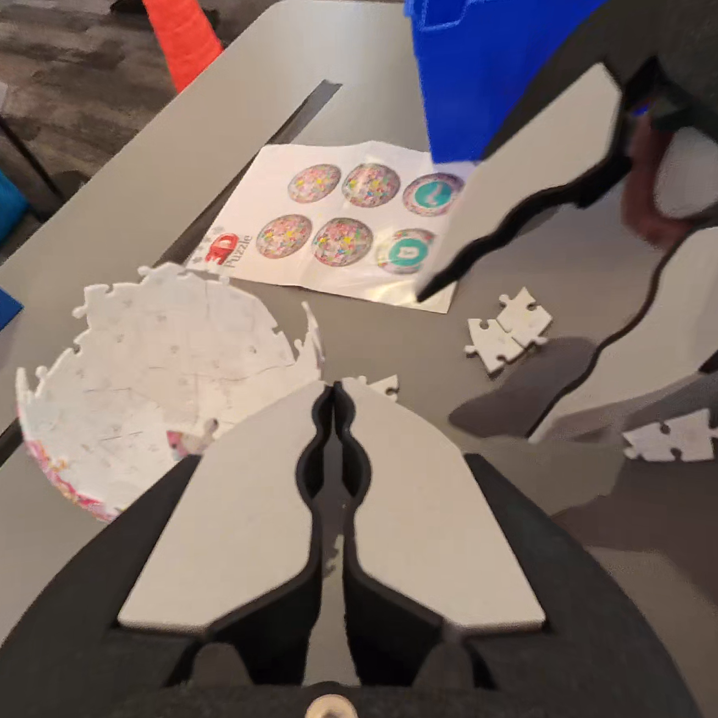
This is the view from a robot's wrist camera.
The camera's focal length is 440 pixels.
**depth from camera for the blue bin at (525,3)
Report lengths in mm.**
272 mm.

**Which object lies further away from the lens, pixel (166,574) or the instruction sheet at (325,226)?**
The instruction sheet at (325,226).

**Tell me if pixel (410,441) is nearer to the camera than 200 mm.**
Yes.

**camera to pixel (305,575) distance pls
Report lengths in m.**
0.065 m.

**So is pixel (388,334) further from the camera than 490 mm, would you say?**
No.

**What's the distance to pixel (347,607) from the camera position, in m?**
0.074 m.

